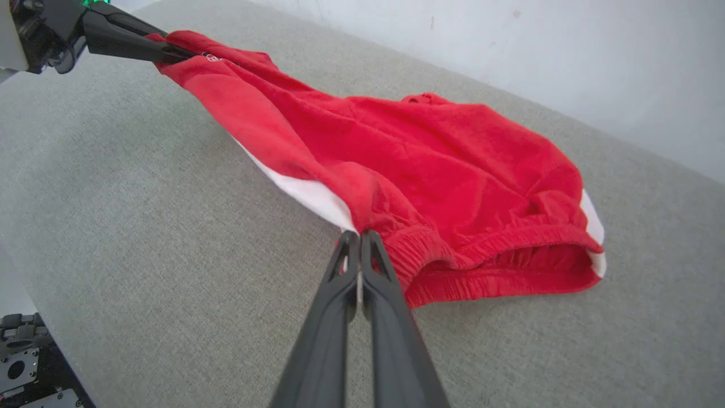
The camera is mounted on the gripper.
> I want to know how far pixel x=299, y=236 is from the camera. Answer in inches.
The depth is 9 inches.
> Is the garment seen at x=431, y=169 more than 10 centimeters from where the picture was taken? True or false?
true
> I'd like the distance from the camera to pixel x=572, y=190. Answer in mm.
205 millimeters or so.
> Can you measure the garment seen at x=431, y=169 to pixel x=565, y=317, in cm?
Roughly 14 centimeters in a straight line.
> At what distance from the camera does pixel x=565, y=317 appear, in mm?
Around 191 millimeters.
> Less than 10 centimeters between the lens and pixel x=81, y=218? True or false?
false
